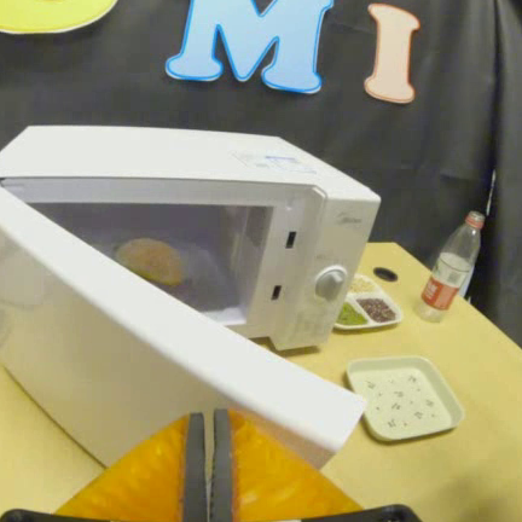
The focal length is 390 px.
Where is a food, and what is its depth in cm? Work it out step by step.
Pixel: (151, 257)
Edge pixels: (122, 245), (184, 275)
Span in pixels = √((184 − 122)² + (275 − 245)²) = 69 px
Physical span ≈ 10.6 cm
Distance from the camera = focal length × physical span ÷ span in pixels = 390 × 10.6 ÷ 69 = 59.9 cm
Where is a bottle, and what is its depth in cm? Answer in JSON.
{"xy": [447, 267], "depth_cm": 56.5}
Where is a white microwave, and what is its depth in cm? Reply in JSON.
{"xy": [208, 164], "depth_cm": 42.3}
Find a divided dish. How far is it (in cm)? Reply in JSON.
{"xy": [363, 311], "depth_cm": 61.2}
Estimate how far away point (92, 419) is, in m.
0.260
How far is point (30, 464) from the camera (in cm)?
31.6
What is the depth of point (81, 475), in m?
0.318
